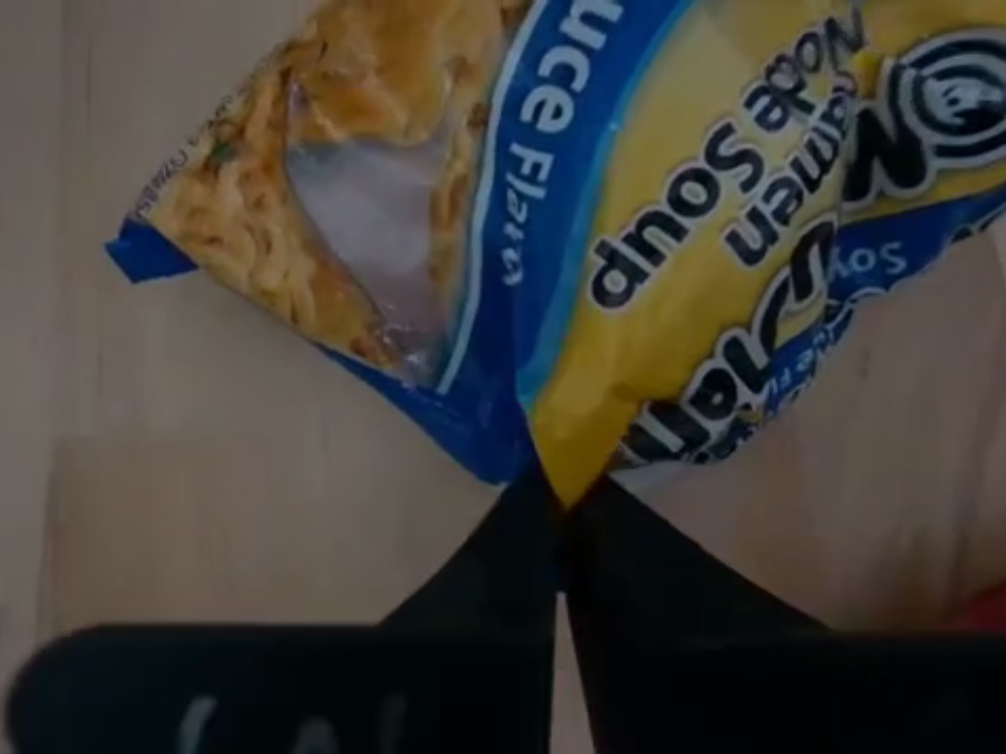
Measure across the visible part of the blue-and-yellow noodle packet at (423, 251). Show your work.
Physical size ~ 12.9 cm
Opposite edges: (110, 251), (942, 251)
Size in the image = 942 - 110 = 832 px
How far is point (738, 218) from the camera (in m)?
0.09
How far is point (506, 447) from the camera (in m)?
0.10
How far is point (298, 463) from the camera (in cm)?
12.3
